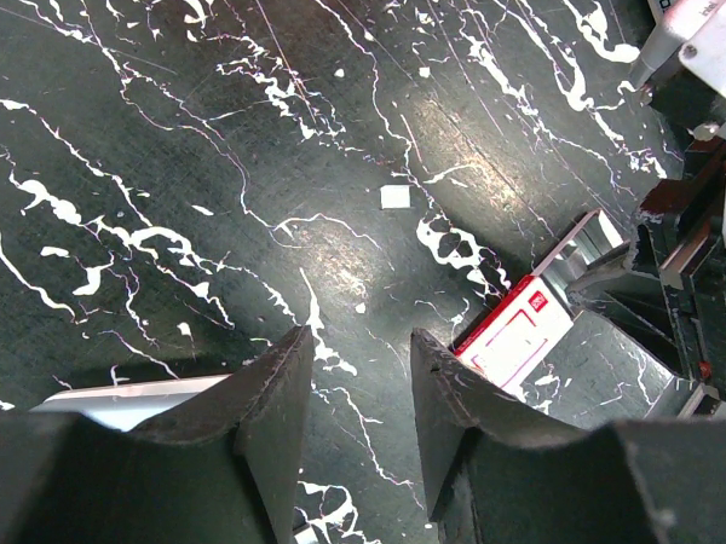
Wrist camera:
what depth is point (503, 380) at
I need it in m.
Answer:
about 0.267 m
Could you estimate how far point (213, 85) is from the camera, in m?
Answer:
about 0.236 m
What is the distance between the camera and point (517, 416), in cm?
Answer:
about 8.0 cm
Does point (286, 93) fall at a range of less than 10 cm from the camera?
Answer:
no
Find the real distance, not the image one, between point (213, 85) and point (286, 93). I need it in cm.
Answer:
about 3.6 cm
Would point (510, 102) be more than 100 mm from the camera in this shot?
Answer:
yes
